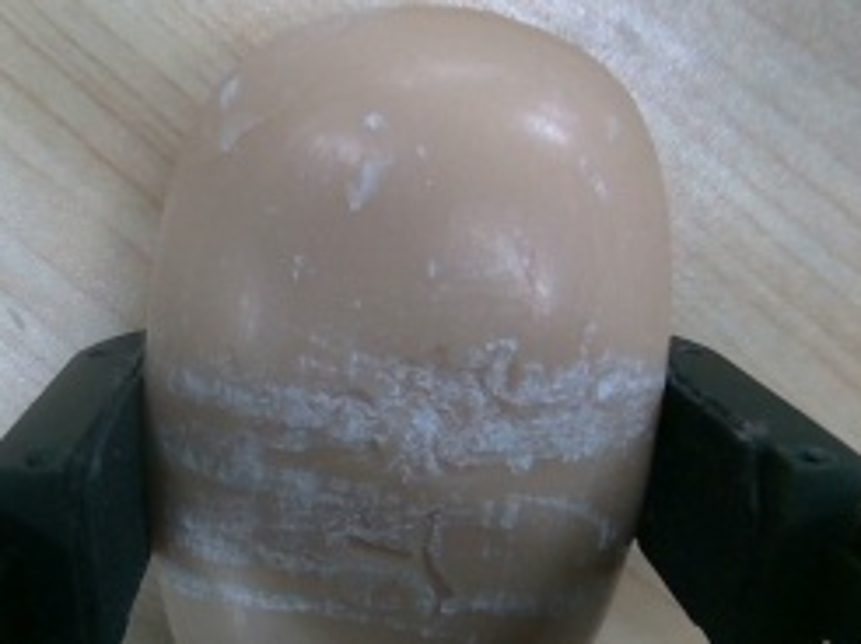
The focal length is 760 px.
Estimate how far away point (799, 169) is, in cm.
9.7
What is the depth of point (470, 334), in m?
0.069
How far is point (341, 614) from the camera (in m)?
0.079
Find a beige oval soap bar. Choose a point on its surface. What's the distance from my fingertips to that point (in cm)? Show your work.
Where the fingertips would meet: pixel (404, 418), depth ≈ 11.2 cm
Beige oval soap bar: pixel (411, 327), depth ≈ 6.9 cm
Ahead = object depth − fingertip depth = 6.9 − 11.2 = -4.3 cm
Right of the fingertips ≈ -0.3 cm
Down from the fingertips ≈ -1.1 cm
Total distance = √(ahead² + right² + down²) = √((-4.3)² + (-0.3)² + (-1.1)²) = 4.4 cm
